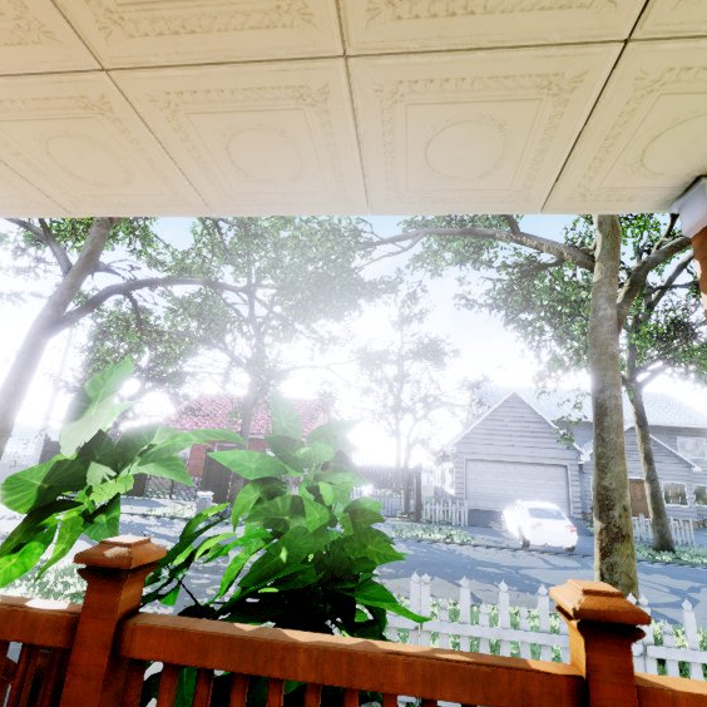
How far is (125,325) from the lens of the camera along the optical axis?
1271 centimetres

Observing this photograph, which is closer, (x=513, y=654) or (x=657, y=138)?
(x=657, y=138)

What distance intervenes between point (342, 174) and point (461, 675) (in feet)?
6.90

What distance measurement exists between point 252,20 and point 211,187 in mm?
1041

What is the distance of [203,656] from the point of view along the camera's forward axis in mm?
893

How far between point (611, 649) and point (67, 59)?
2.57 metres

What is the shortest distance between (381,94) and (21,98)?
1625mm

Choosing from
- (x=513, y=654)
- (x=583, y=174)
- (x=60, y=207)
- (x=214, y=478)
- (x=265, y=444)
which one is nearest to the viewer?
(x=583, y=174)

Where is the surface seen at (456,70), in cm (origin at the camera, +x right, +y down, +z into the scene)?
(40, -109, 153)

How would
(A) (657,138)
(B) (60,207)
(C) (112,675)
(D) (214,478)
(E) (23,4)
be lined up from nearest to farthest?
(C) (112,675), (E) (23,4), (A) (657,138), (B) (60,207), (D) (214,478)

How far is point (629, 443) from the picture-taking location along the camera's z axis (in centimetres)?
2422

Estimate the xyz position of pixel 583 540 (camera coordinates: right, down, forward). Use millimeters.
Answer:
(9298, 7547, 15981)

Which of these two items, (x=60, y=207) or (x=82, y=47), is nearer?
(x=82, y=47)

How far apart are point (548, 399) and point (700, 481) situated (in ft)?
33.8

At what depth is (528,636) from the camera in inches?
146

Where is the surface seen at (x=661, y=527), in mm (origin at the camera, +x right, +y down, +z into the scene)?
(11368, 6393, 14535)

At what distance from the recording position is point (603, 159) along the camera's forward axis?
1.89 meters

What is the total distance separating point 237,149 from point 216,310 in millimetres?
15074

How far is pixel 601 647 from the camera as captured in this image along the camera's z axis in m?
0.79

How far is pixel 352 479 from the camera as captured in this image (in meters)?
3.26

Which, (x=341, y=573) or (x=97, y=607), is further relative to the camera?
(x=341, y=573)

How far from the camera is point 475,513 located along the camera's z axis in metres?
19.2

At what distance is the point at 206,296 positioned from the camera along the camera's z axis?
16919 millimetres
